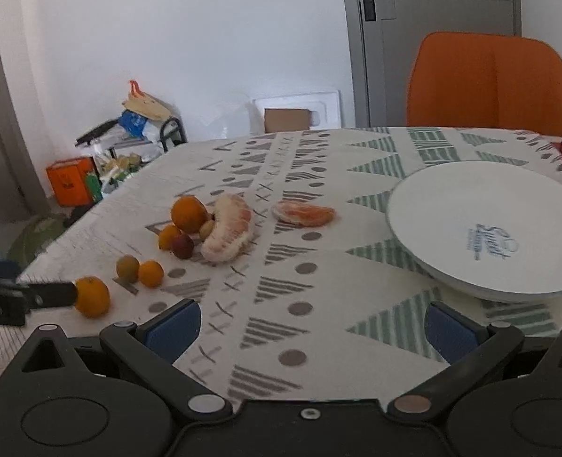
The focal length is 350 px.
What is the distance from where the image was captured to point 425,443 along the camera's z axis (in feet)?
0.15

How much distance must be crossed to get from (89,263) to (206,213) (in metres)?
0.15

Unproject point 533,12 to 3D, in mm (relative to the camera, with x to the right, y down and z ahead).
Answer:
(1109, -976, 1044)

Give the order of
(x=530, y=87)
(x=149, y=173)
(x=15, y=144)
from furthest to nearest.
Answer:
1. (x=15, y=144)
2. (x=530, y=87)
3. (x=149, y=173)

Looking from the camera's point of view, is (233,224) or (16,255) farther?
(16,255)

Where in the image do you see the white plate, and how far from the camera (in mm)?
(496, 233), 284 mm

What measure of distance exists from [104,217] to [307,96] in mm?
1461

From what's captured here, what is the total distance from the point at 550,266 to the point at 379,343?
0.534 feet

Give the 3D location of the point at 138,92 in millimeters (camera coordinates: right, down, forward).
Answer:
(-858, -789, 1848)

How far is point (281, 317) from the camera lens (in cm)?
26.1

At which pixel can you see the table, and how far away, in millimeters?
(324, 332), 241 millimeters

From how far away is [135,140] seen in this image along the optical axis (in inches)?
74.02

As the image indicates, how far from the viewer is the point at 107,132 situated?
189.8 cm

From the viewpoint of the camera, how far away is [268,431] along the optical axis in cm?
5.1

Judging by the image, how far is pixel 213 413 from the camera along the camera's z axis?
0.06m

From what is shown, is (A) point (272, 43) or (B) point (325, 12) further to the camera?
(A) point (272, 43)

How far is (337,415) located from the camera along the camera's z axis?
0.178ft

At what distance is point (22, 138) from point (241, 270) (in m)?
2.71

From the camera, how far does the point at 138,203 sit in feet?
1.55
